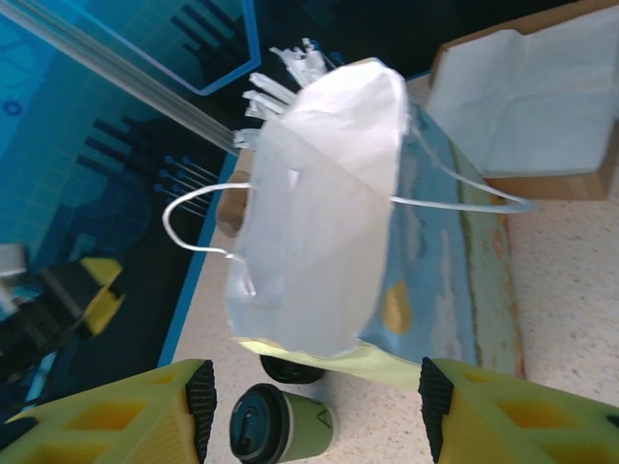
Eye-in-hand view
I need to know which of the lid @ (258, 420) and the bag @ (358, 282) is closer to the gripper fingertips. Tell me briefly. Comparing the lid @ (258, 420) with the bag @ (358, 282), the fingertips are nearer to the bag.
